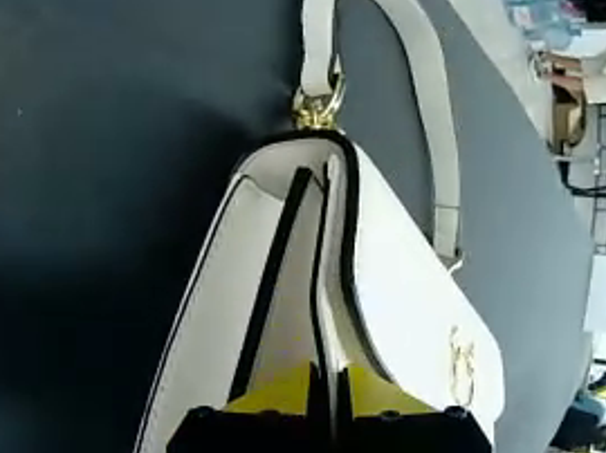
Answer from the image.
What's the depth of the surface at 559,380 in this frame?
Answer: About 1038mm from the camera.
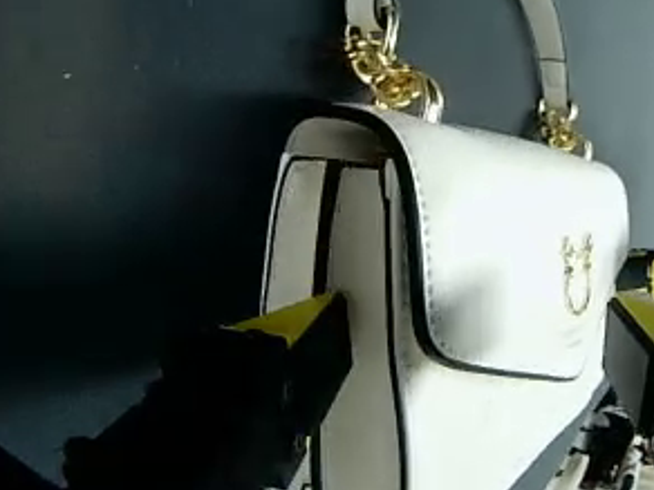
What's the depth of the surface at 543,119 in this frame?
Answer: About 243mm from the camera.
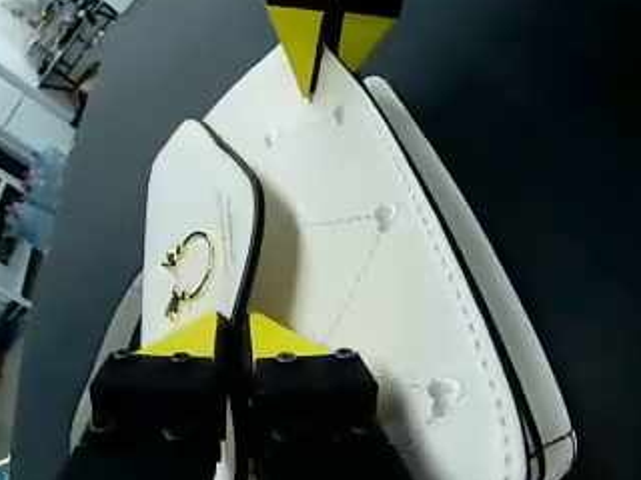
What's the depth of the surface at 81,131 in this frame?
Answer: About 674mm from the camera.
